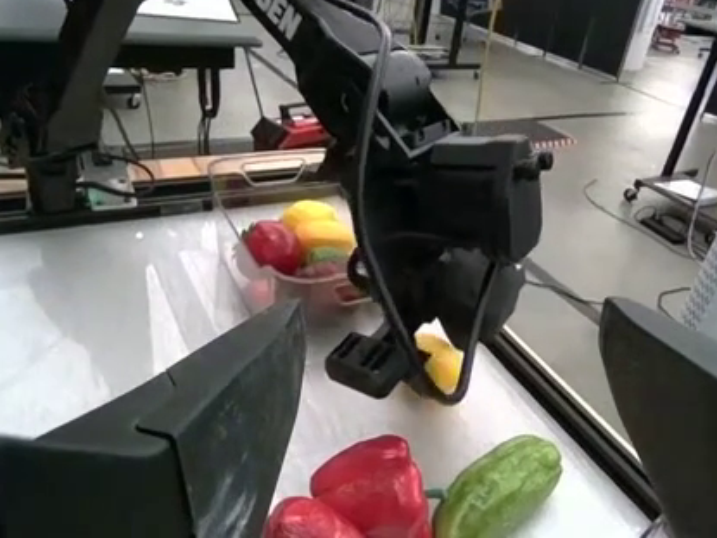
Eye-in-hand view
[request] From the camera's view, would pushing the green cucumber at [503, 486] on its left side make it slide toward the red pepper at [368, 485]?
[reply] no
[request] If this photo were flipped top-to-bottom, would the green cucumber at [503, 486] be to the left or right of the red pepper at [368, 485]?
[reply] right
